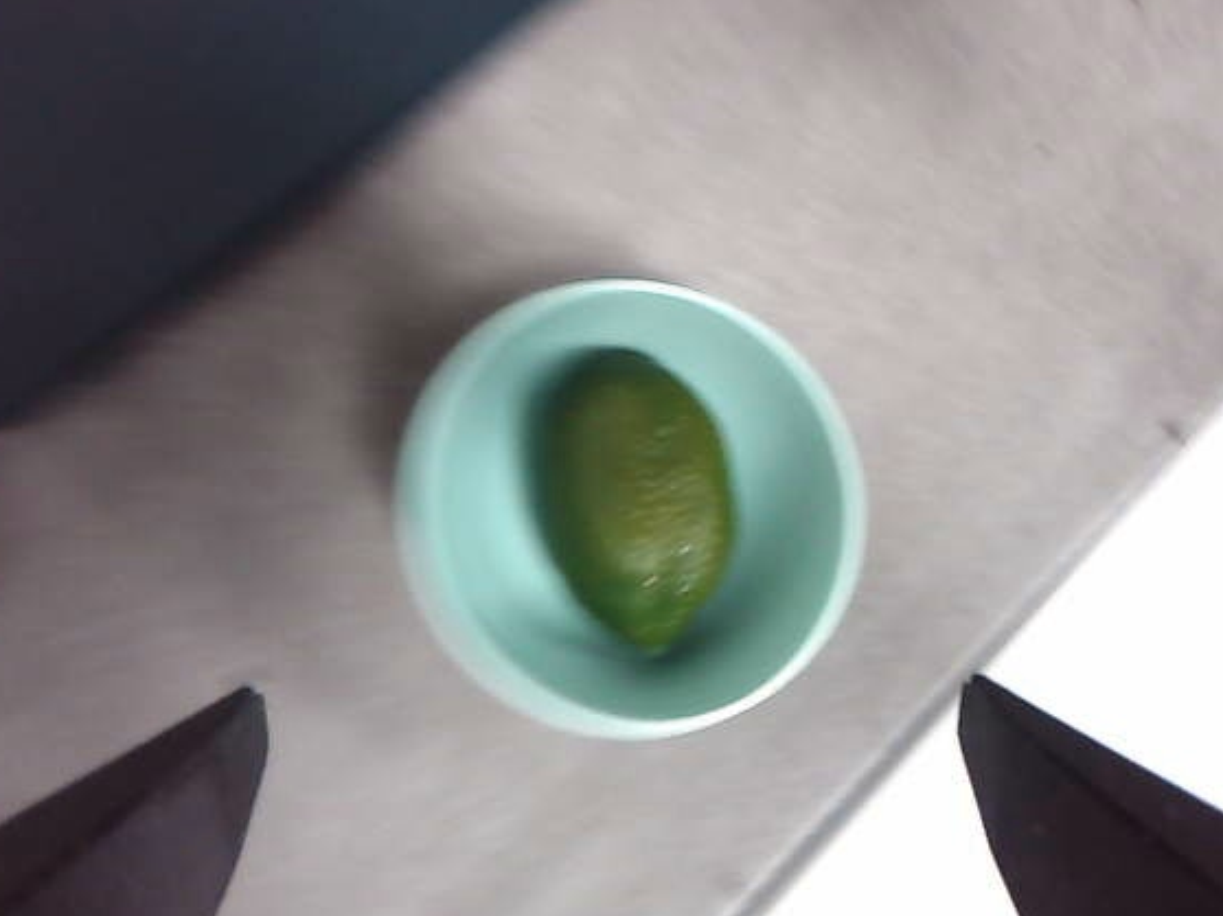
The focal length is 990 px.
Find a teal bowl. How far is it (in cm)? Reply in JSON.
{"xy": [516, 605], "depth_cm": 29.8}
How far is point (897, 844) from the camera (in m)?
0.322
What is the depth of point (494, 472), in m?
0.302
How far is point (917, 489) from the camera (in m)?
0.336
